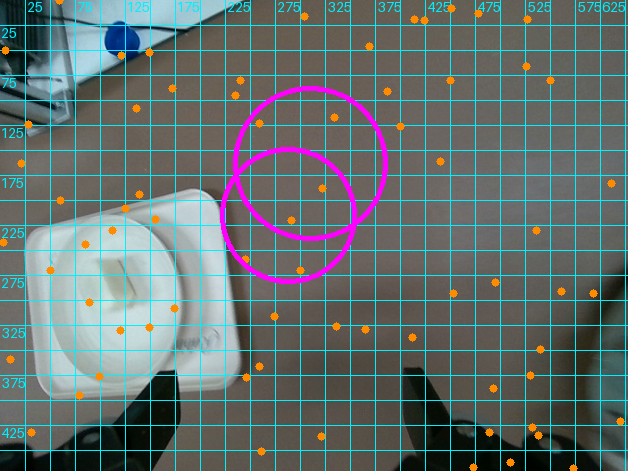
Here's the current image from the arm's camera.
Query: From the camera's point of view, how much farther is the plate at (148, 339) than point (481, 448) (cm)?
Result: Approximately 35.2 centimeters
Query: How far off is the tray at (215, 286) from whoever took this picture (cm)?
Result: Approximately 42.0 centimeters
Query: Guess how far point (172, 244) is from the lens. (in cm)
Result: Approximately 44.1 centimeters
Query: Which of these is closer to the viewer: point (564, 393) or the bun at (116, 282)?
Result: Point (564, 393)
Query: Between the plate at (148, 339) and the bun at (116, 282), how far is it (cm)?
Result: Approximately 8.1 centimeters
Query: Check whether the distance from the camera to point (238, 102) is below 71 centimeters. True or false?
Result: True
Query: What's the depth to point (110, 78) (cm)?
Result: Approximately 48.5 centimeters
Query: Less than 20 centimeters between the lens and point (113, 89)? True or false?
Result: False
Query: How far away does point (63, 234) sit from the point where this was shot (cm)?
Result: Approximately 50.3 centimeters
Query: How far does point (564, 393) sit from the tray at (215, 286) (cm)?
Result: Approximately 34.3 centimeters
